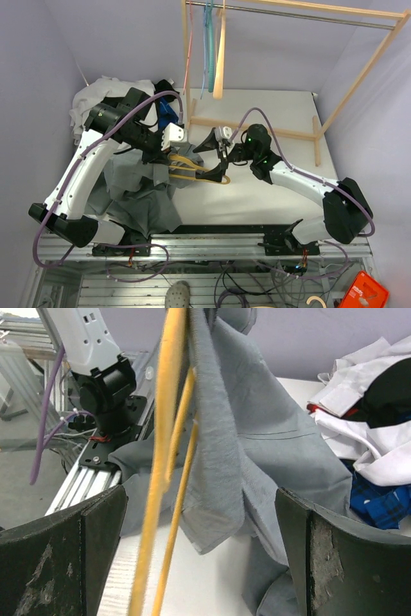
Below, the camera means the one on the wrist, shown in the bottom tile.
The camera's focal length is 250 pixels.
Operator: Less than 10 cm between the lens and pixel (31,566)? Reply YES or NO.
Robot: YES
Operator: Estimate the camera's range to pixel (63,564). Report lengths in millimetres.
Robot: Approximately 87 mm.
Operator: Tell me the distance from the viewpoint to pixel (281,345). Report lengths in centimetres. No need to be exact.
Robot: Looks like 62 cm.
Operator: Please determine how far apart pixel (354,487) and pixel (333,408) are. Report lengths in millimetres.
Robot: Somewhere around 190 mm.
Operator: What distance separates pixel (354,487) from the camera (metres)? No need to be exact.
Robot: 0.41 m, roughly.
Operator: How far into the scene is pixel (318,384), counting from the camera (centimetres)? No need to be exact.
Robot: Looks like 62 cm.
